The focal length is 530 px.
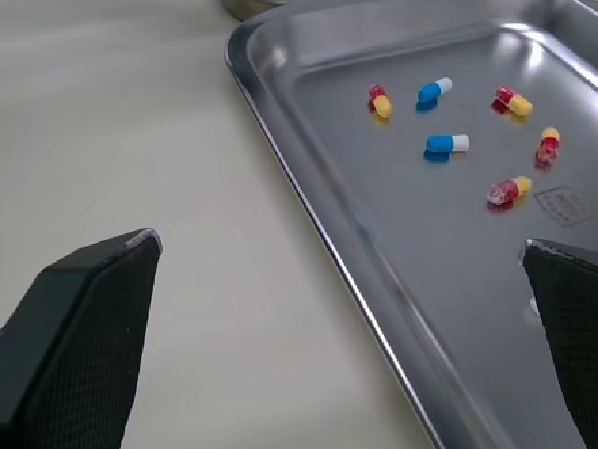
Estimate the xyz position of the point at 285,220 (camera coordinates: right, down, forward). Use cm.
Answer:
(-0.6, -0.1, 20.8)

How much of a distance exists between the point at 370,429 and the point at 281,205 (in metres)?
0.094

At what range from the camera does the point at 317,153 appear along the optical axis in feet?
0.756

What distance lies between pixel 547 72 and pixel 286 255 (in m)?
0.192

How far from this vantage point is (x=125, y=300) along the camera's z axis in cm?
8.3

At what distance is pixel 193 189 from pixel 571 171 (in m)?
0.167

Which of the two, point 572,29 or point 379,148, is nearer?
point 379,148

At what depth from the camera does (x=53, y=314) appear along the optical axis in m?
0.066

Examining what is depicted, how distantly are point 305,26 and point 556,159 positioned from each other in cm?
14.5

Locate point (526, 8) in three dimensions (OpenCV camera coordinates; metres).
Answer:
(0.134, -0.127, 0.304)

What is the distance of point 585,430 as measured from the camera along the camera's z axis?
8.1 cm

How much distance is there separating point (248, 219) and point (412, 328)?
0.079 meters

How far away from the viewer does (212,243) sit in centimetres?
19.9

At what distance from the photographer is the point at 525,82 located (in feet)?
0.912

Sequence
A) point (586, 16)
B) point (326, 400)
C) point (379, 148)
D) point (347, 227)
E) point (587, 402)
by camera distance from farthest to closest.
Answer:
1. point (586, 16)
2. point (379, 148)
3. point (347, 227)
4. point (326, 400)
5. point (587, 402)

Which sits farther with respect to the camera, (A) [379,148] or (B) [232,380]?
(A) [379,148]

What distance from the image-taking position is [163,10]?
320 mm

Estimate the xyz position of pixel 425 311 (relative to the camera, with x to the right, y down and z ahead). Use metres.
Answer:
(0.043, 0.030, 0.181)

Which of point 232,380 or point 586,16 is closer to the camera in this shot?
point 232,380

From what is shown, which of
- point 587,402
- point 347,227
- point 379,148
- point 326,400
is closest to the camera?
point 587,402

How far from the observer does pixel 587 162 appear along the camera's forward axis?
0.779ft

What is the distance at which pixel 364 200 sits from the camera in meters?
0.216

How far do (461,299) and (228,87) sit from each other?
157mm
